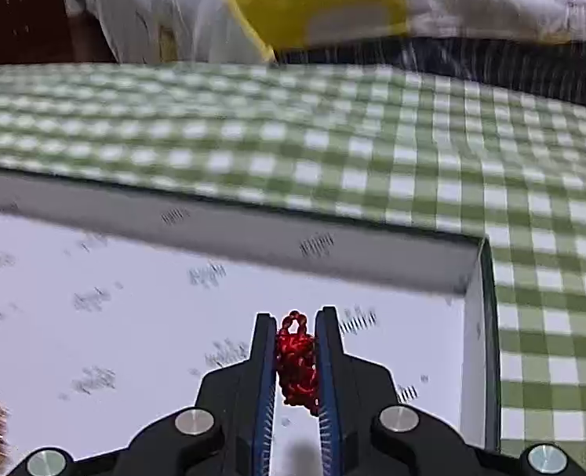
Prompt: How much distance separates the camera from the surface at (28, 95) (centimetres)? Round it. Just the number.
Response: 40

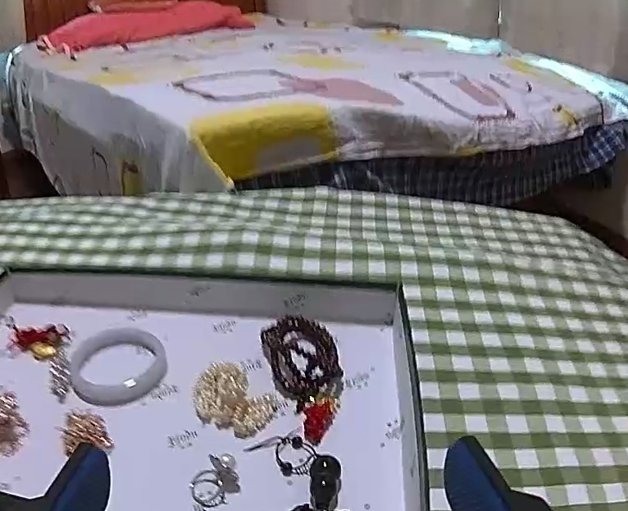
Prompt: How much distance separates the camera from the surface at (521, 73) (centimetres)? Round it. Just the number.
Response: 134

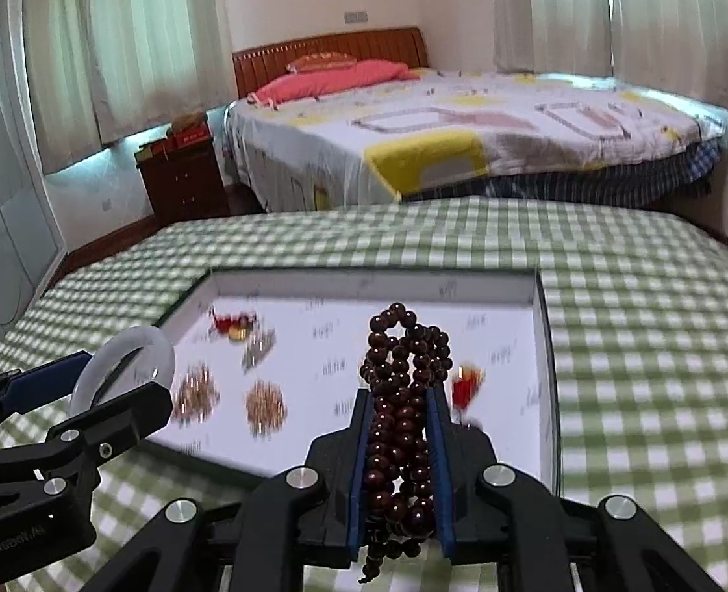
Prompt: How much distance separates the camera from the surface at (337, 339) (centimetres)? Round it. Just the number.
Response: 33

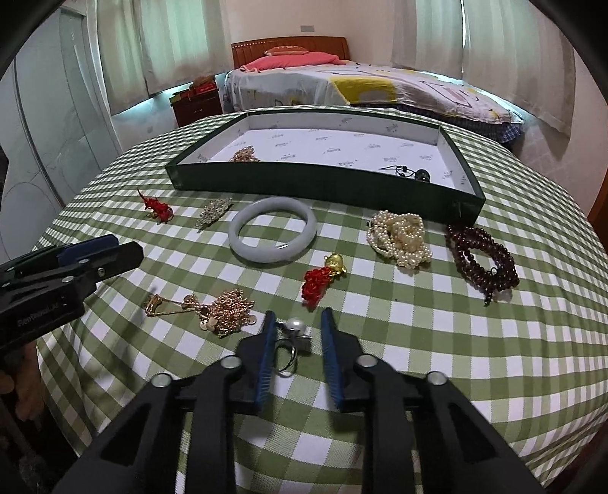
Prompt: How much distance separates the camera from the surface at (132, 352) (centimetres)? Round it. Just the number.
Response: 12

